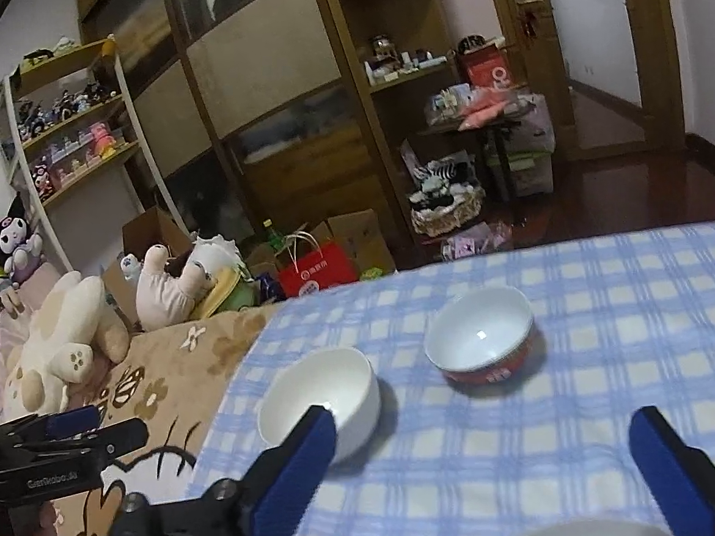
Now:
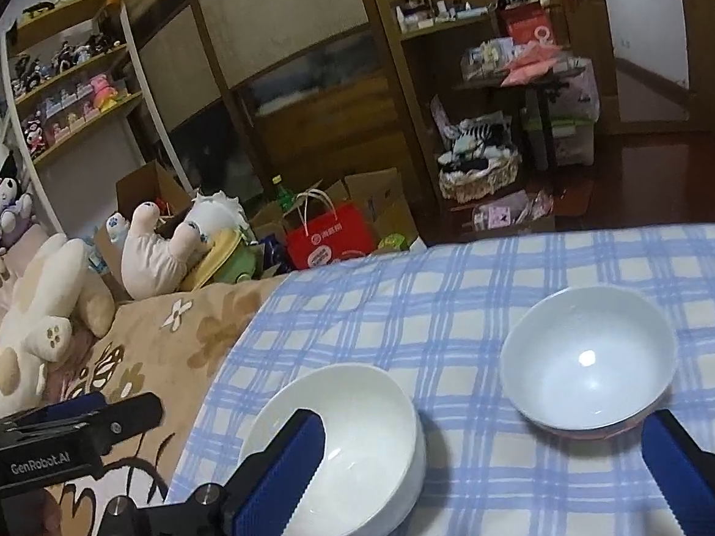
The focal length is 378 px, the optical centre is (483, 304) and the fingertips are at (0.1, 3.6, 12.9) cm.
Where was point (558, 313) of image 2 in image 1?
[472, 306]
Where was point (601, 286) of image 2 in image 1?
[504, 289]
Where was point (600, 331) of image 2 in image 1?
[499, 317]
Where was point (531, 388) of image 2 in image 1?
[449, 356]
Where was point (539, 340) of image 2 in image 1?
[458, 325]
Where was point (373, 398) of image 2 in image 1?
[347, 369]
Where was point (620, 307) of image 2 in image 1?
[516, 301]
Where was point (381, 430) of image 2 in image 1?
[353, 391]
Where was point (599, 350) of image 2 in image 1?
[497, 329]
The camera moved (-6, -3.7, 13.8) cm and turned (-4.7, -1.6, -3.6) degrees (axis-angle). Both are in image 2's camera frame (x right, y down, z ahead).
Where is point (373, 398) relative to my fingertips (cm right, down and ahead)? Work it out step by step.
Same point in image 1: (347, 369)
Lens distortion: small
Corrected for the turn = (347, 369) rotated by (4.7, 1.6, 3.6) degrees = (357, 329)
Shift in y = 329 - 398 = -69 px
Pixels from centre = 329 - 304 = 25 px
Depth = (focal length · move down - pixels from centre · move ahead) / shift = (378 · (-3.7) - 25 · 13.8) / (-69) = (-1398.6 - 345) / (-69) = -1743.6 / (-69) = 25.3 cm
Right of the camera ≈ -7.8 cm
Down from the camera ≈ 6.6 cm
Offset = (right, down, depth) - fingertips = (-7.8, 6.6, 25.3) - (0.1, 3.6, 12.9) = (-7.9, 3.0, 12.4) cm
Between the fingers? no
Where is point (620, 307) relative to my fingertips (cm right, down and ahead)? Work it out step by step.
Same point in image 1: (516, 301)
Lens distortion: too large to triangulate
Depth ≈ 24.6 cm
Right of the camera ≈ 9.4 cm
Down from the camera ≈ 0.2 cm
Offset = (right, down, depth) - fingertips = (9.4, 0.2, 24.6) - (0.1, 3.6, 12.9) = (9.3, -3.4, 11.7) cm
Between the fingers? no
